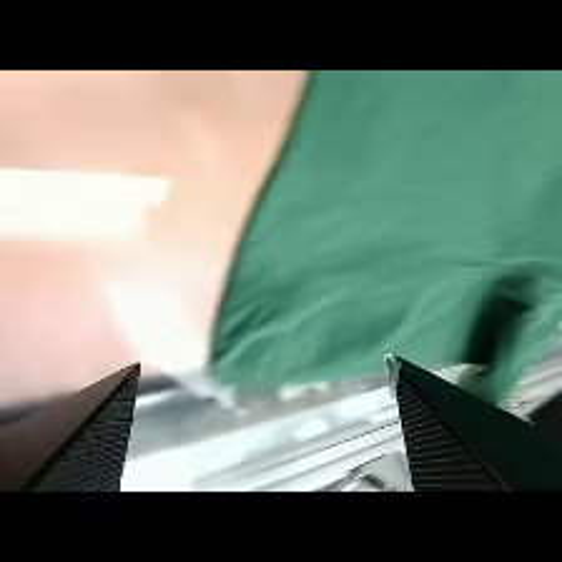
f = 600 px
Weighing the spot at pixel <33, 405> against the spot at pixel <254, 332> for camera distance, the nearer is the spot at pixel <33, 405>.
When the spot at pixel <558, 342> and the spot at pixel <540, 387> are compared by distance to the camera, the closer is the spot at pixel <558, 342>.
Looking through the camera, the spot at pixel <307, 171> is about 23 cm away.
A string stretched from the spot at pixel <540, 387> to the spot at pixel <254, 332> would measure 47 cm.
